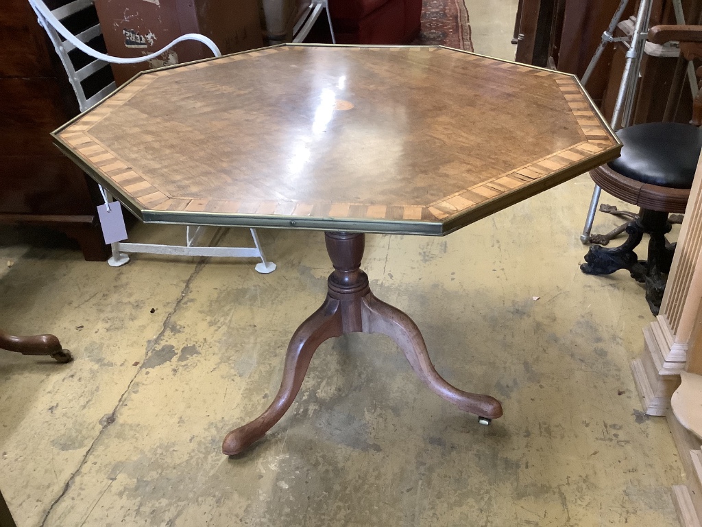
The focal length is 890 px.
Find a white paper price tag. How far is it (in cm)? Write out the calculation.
Pixel: (112, 223)
Edges: (110, 204), (116, 241)
Size in pixels = sqrt((116 - 110)**2 + (241 - 204)**2) = 37 px
True size ~ 9.1 cm
Distance from the camera = focal length * true size / size in pixels = 890 * 9.1 / 37 = 218.9 cm
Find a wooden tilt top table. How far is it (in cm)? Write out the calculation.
Pixel: (340, 163)
Edges: (79, 163), (618, 150)
Size in pixels = sqrt((618 - 79)**2 + (163 - 150)**2) = 539 px
True size ~ 92.9 cm
Distance from the camera = focal length * true size / size in pixels = 890 * 92.9 / 539 = 153.4 cm
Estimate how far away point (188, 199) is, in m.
1.352
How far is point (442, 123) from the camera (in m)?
1.553
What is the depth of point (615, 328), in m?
2.035
